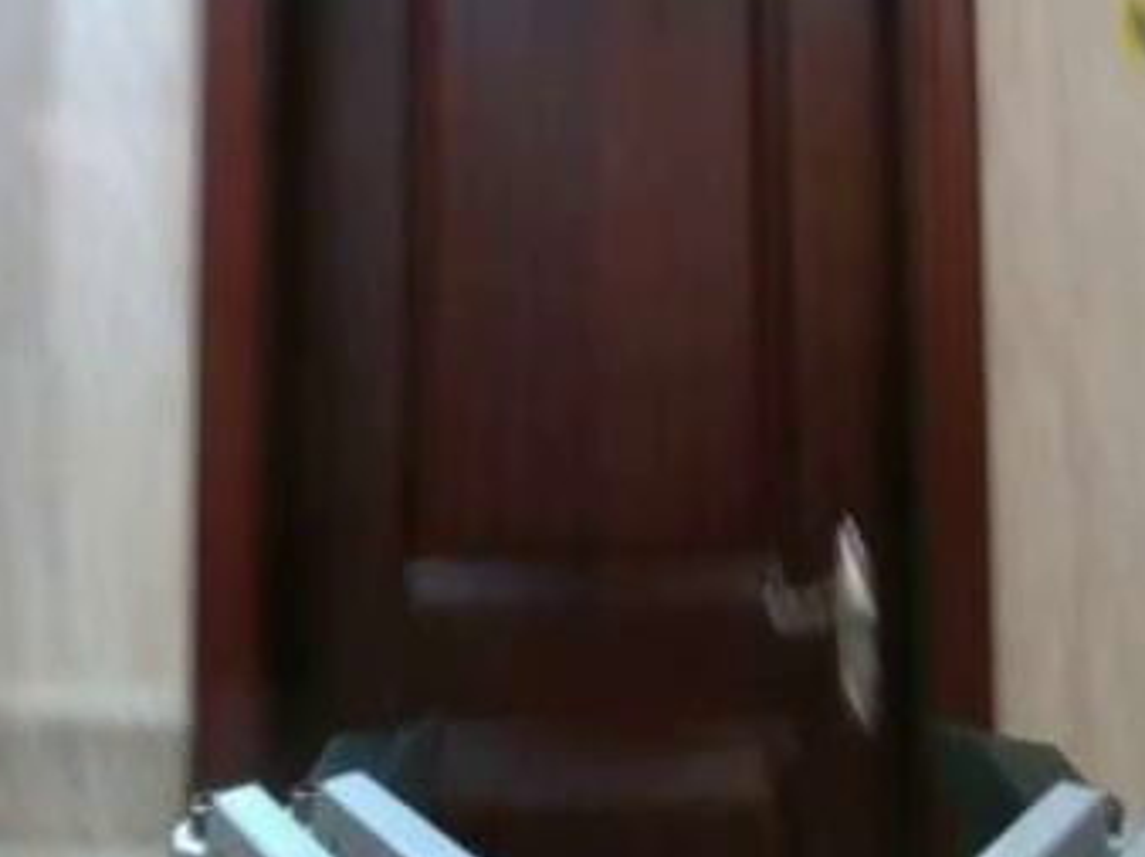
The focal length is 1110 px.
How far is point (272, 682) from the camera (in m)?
1.109
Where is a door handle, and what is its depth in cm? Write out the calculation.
Pixel: (835, 608)
Endpoints: (779, 630), (877, 623)
Size in pixels = √((877 - 779)² + (630 - 623)²) = 98 px
Physical size ≈ 10.2 cm
Depth = focal length · physical size / size in pixels = 1110 · 10.2 / 98 = 115.5 cm
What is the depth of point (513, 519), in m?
1.188
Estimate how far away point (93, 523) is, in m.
1.097
